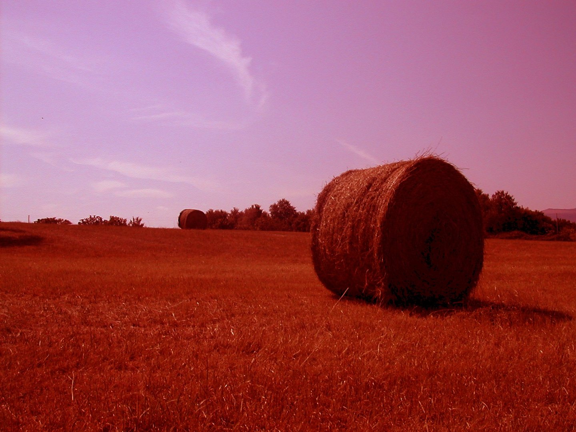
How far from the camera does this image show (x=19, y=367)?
14.7ft

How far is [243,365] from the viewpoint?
15.1 ft

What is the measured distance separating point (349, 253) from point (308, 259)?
40.7 feet

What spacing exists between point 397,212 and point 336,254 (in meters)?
1.44

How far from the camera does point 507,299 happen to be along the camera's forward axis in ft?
29.6

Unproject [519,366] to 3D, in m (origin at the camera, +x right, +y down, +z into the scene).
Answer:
(2.18, 1.42, 4.66)

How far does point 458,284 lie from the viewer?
29.3ft

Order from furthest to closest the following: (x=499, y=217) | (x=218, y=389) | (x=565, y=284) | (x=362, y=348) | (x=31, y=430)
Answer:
(x=499, y=217), (x=565, y=284), (x=362, y=348), (x=218, y=389), (x=31, y=430)

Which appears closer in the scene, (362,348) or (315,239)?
(362,348)

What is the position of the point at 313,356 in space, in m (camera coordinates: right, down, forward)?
(0.25, 1.40, 4.93)

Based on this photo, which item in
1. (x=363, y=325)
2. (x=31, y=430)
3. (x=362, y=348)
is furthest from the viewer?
(x=363, y=325)

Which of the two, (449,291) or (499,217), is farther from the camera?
(499,217)

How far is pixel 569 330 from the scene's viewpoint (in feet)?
20.0

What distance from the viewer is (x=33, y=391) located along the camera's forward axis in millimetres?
3959

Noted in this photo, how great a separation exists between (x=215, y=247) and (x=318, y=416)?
67.2 feet

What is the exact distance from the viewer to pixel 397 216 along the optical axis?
27.3ft

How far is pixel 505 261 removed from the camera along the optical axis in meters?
20.3

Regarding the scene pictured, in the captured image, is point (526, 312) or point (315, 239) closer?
point (526, 312)

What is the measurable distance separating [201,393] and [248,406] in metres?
0.43

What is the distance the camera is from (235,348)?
5180 mm

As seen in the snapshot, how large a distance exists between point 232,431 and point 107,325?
3.68 m

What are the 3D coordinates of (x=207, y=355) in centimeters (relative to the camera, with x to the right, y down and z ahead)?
(-80, 138, 489)

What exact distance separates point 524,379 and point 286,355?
219 cm
